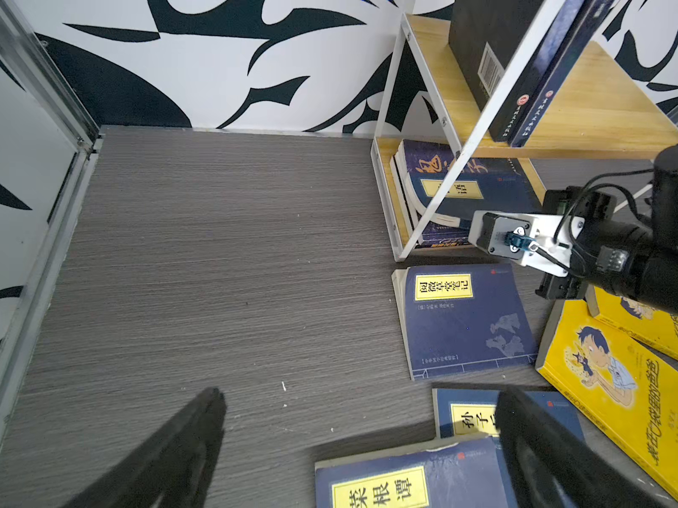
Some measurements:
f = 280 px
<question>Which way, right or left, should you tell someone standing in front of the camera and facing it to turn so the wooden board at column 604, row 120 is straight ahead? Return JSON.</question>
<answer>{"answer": "left"}</answer>
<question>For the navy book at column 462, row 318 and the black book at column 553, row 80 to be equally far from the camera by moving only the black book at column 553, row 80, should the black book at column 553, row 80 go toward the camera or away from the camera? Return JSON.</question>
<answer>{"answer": "away from the camera"}</answer>
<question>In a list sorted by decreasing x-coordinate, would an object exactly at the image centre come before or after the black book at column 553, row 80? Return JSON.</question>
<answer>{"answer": "after"}</answer>
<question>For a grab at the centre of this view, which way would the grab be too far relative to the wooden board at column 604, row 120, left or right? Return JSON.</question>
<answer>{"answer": "left"}</answer>
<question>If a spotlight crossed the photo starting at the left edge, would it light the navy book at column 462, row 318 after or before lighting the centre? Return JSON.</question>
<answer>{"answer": "after"}</answer>
